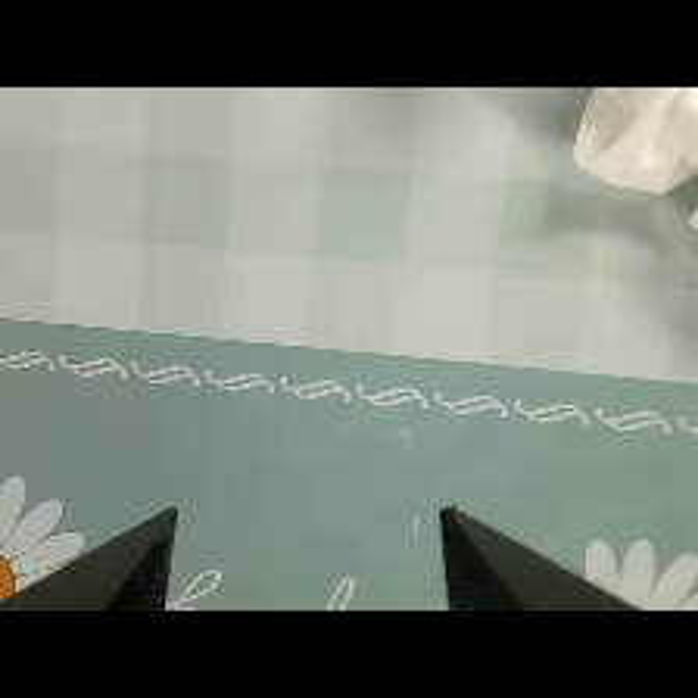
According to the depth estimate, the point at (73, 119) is 326 mm from the camera.
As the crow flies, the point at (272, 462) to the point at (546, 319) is 141 mm.
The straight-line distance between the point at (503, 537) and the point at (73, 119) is 268 mm.
